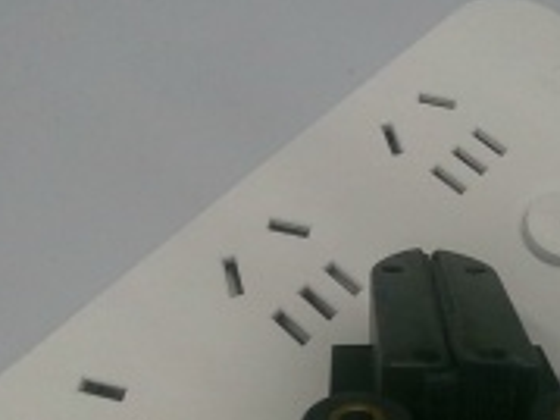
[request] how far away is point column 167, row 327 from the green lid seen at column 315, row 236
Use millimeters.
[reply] Not in frame
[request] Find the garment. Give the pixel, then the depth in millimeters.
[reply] Not in frame
[request] Guess how far the white power strip seen at column 317, row 299 is from the lens. Use millimeters.
[reply] Approx. 118 millimeters
